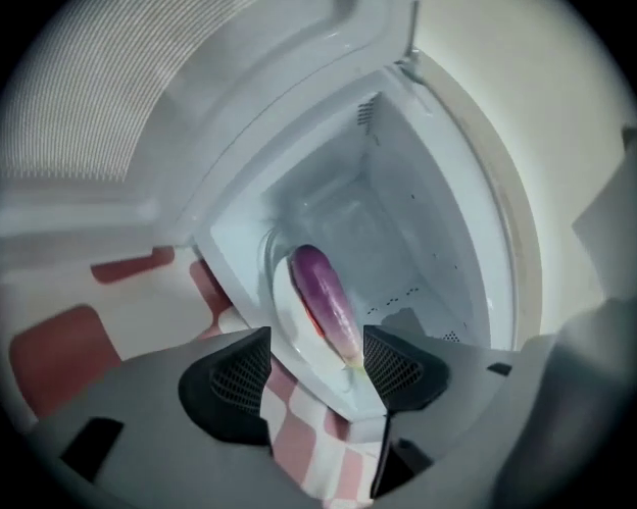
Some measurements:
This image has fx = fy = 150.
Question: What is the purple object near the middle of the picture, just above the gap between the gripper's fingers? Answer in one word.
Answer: Eggplant

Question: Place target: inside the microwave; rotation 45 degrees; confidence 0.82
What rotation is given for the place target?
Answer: 45 degrees

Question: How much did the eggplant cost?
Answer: I can't tell its price from the photo.

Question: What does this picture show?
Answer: A gripper is in front of an open white microwave with a purple eggplant on a white dish at its opening, above a red and white checked surface.

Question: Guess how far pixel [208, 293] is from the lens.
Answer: 13.7 cm

